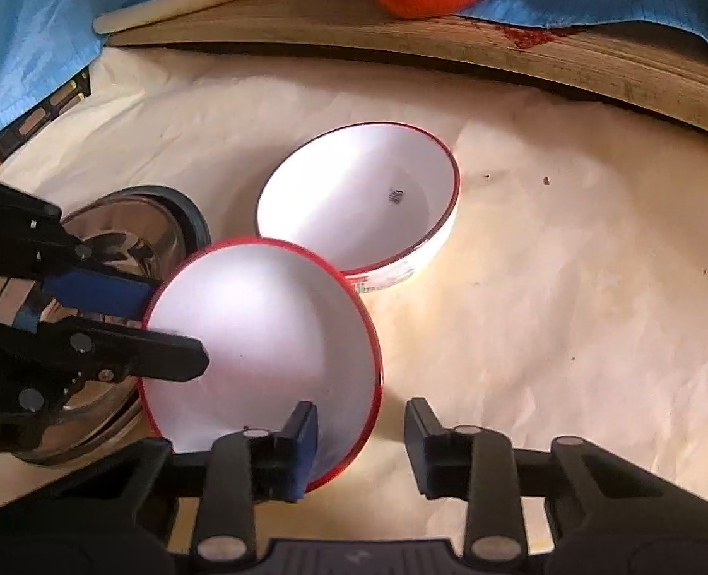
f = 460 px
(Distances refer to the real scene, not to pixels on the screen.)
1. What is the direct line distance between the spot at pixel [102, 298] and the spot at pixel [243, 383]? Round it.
6 centimeters.
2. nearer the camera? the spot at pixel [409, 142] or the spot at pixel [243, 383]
The spot at pixel [243, 383].
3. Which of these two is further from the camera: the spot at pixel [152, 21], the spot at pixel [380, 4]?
The spot at pixel [152, 21].
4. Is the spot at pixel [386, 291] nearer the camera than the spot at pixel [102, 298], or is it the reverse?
The spot at pixel [102, 298].
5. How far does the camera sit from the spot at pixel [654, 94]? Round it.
15 centimeters.
